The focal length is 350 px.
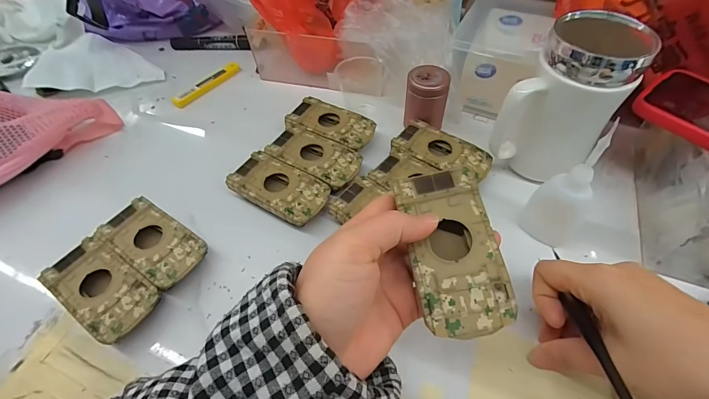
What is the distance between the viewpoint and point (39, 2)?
0.57 m

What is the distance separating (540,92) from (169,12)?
511 mm

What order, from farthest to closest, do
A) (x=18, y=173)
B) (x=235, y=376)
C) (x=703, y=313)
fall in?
(x=18, y=173)
(x=703, y=313)
(x=235, y=376)

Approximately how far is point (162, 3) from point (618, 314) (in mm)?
621

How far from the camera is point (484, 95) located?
41.0 centimetres

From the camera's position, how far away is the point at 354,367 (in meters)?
0.18

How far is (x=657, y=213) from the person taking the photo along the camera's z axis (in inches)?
12.01

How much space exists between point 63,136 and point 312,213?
1.016 ft

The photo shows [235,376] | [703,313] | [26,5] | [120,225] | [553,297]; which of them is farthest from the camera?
[26,5]

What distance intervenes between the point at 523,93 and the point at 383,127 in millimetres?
161

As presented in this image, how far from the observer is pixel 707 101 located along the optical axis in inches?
12.53

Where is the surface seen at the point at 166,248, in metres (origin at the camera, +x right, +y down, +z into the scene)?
(-0.160, 0.042, 0.298)

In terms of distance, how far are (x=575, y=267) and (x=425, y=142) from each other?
7.26 inches

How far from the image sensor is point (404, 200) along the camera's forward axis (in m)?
0.22

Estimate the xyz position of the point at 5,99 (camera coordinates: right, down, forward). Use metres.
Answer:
(-0.382, -0.109, 0.384)

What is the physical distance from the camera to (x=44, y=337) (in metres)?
0.28

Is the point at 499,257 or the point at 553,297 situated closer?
the point at 499,257

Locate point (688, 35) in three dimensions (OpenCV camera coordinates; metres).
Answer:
(0.293, -0.144, 0.307)

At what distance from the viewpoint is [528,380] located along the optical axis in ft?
0.82

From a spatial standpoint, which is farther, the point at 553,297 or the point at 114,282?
the point at 114,282

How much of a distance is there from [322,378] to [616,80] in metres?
0.30

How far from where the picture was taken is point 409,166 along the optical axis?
0.35m

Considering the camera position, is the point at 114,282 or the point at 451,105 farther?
the point at 451,105
